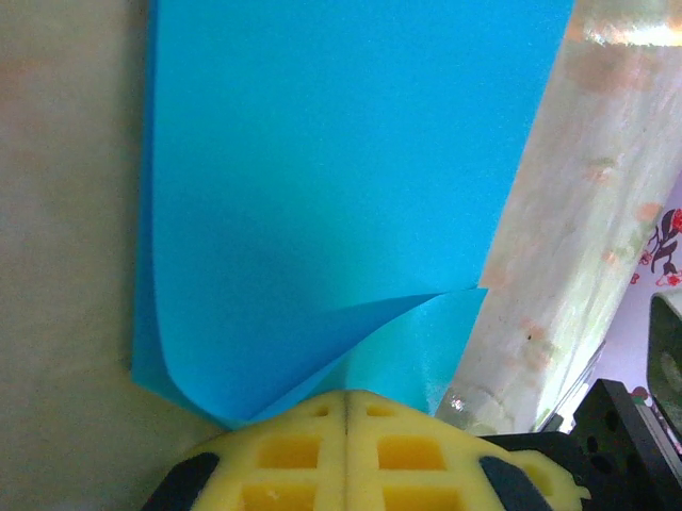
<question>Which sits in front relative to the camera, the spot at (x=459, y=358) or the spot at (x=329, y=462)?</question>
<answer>spot at (x=329, y=462)</answer>
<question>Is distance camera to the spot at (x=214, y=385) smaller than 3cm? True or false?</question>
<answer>false</answer>
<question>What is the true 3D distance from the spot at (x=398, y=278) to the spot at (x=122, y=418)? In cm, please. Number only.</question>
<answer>5.8</answer>
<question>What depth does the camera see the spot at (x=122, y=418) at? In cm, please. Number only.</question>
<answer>5.5</answer>
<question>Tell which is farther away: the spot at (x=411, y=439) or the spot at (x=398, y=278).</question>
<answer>spot at (x=398, y=278)</answer>
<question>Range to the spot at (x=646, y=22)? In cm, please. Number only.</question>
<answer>16.2</answer>
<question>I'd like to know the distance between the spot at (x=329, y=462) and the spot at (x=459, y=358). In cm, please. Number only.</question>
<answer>8.6</answer>
